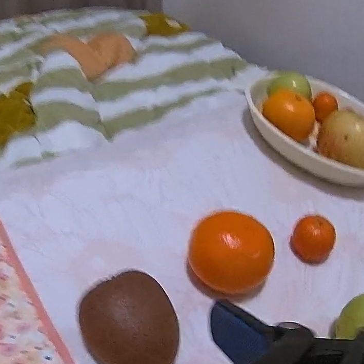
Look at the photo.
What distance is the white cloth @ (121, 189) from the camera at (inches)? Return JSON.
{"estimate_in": 12.4}
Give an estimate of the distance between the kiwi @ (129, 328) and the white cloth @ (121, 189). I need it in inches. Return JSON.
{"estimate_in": 5.8}
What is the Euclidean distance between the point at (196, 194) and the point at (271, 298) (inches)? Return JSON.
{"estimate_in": 4.3}
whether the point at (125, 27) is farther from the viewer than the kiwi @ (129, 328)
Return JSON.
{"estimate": true}
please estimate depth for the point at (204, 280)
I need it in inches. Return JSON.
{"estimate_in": 9.5}
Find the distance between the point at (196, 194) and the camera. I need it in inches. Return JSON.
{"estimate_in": 12.8}
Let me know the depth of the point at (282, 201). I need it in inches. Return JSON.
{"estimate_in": 13.4}
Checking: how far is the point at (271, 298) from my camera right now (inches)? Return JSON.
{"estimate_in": 10.2}
